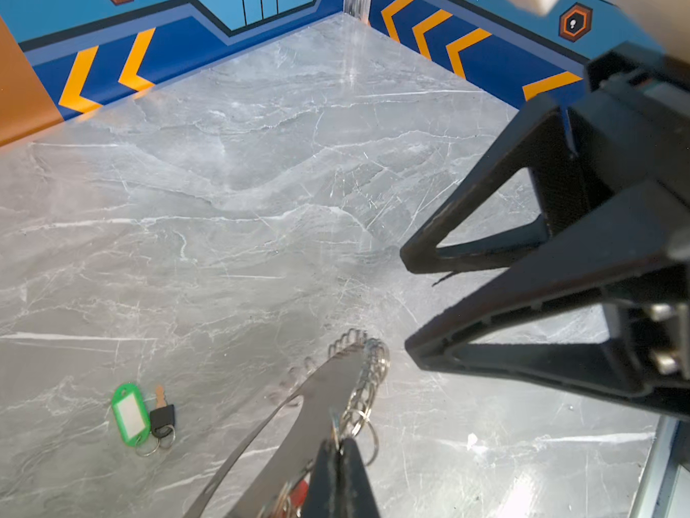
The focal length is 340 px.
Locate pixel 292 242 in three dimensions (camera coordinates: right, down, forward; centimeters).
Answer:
(-6.0, -1.7, 38.2)

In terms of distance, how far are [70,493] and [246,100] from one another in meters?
0.47

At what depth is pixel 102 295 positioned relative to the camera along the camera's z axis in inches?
12.81

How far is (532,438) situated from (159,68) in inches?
26.21

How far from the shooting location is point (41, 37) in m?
0.41

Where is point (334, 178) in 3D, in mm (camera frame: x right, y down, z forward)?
(-15, -97, 444)

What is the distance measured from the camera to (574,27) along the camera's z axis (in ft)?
1.73

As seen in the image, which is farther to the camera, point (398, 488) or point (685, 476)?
point (685, 476)

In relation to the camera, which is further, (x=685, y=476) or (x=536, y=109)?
(x=685, y=476)

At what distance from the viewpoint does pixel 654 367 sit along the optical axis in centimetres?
9.7

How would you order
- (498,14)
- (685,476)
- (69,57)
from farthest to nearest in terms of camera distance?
(498,14) > (69,57) > (685,476)

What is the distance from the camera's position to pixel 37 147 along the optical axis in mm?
418

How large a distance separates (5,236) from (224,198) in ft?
0.72

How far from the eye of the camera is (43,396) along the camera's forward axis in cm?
27.4

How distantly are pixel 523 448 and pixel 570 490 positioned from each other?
4.2cm

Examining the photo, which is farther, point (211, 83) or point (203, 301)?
point (211, 83)

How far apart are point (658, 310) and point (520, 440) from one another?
265mm

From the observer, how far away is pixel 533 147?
0.13 m

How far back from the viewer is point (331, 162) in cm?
45.9

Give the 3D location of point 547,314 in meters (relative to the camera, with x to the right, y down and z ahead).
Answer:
(0.055, 0.014, 0.093)

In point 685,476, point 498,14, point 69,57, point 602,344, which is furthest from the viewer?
point 498,14

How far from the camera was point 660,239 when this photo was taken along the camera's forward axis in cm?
7.1

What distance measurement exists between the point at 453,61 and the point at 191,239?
23.52 inches
